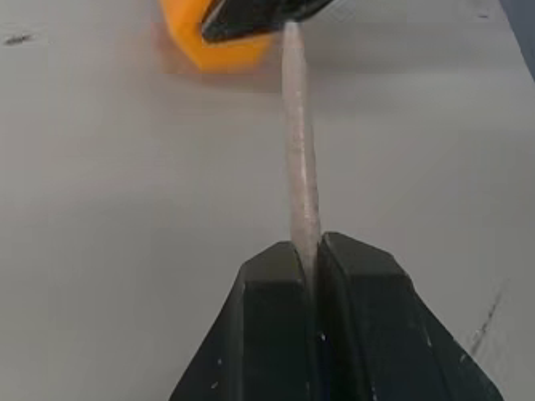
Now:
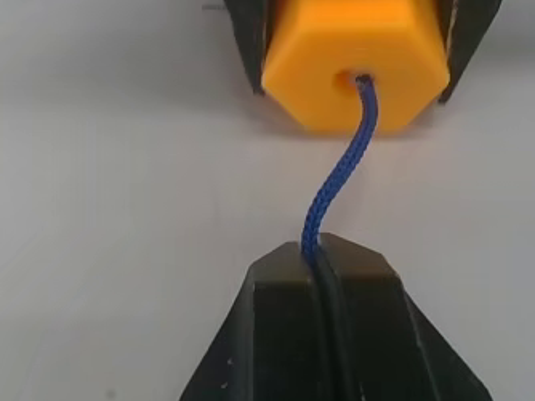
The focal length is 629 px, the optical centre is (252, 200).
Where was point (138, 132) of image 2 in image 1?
[181, 131]
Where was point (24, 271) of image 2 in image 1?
[112, 220]
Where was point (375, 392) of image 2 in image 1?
on the gripper
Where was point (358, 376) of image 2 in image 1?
on the gripper
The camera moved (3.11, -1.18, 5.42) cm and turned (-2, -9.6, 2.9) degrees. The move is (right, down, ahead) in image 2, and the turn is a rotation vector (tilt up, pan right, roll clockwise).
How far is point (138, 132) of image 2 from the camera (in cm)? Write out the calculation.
Same point in image 1: (181, 131)
Lens distortion: small
Without the rotation = (181, 131) rotated by (2, 9.6, -2.9) degrees = (283, 110)
Shift in x = 283 − 138 = 145 px
Pixels from centre = 283 − 252 = 31 px
Depth = (focal length × move right − pixels from centre × move ahead) / shift = (629 × 3.11 − 31 × 5.42) / 145 = (1956.19 − 168.02) / 145 = 1788.17 / 145 = 12.3 cm
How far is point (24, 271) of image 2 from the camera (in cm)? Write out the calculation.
Same point in image 1: (112, 220)
Lens distortion: small
Without the rotation = (112, 220) rotated by (2, 9.6, -2.9) degrees = (220, 202)
Shift in x = 220 − 24 = 196 px
Pixels from centre = 220 − 252 = -32 px
Depth = (focal length × move right − pixels from centre × move ahead) / shift = (629 × 3.11 − (-32) × 5.42) / 196 = (1956.19 − (-173.44)) / 196 = 2129.63 / 196 = 10.9 cm
